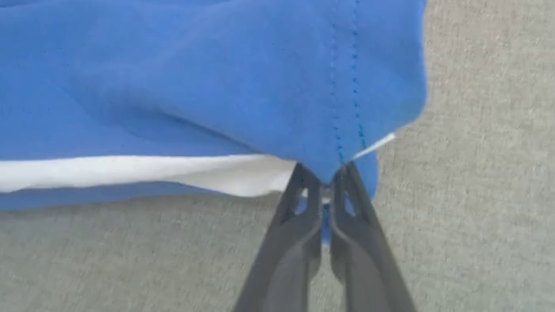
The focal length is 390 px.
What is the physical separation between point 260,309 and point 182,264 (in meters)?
0.115

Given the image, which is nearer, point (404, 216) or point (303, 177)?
point (303, 177)

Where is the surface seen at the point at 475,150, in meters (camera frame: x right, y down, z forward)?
(0.085, -0.002, 0.162)

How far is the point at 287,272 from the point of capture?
7.1 centimetres

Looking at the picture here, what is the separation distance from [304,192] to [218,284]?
0.293 ft

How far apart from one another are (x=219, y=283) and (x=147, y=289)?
0.031 meters

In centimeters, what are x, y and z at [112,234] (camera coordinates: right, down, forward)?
(-7.2, 3.4, 18.2)

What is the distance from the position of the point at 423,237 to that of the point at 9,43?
20.6 cm

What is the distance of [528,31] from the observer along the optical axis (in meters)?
0.179

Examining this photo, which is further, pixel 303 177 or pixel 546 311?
pixel 546 311

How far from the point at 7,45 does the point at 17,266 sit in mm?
102

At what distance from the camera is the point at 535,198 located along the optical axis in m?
0.150

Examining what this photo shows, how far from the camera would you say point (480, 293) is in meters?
0.143

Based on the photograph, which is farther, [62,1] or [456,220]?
[62,1]

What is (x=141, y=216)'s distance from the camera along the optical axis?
182mm

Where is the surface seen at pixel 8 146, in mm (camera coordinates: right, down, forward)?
(-112, -4, 171)

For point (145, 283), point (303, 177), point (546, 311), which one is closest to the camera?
point (303, 177)

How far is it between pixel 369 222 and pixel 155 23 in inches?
5.41

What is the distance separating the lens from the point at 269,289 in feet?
0.220

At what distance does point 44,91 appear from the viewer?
179 millimetres

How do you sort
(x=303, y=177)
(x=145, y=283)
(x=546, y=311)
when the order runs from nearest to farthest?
(x=303, y=177) → (x=546, y=311) → (x=145, y=283)

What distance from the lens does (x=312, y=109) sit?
0.300 feet

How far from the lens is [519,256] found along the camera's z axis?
0.144 meters
